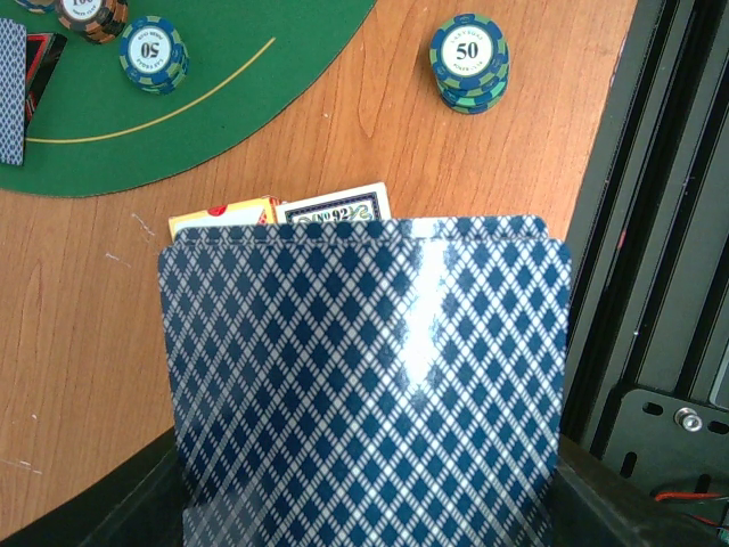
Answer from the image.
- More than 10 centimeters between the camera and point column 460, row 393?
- no
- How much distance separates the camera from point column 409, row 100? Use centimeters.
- 26.1 centimeters from the camera.
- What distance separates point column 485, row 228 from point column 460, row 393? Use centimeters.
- Close to 2.2 centimeters.
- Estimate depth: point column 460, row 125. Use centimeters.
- About 25.8 centimeters from the camera.
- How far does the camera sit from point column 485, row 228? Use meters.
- 0.060 meters from the camera.
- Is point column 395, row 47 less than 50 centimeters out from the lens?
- yes
